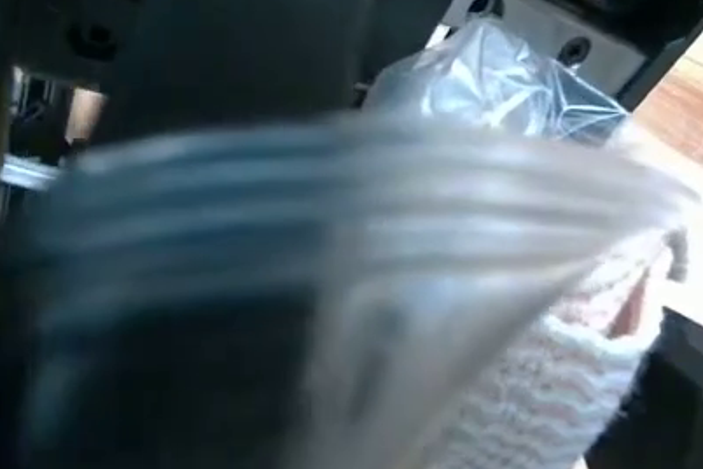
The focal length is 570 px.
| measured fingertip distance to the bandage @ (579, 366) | 4.5 centimetres. |
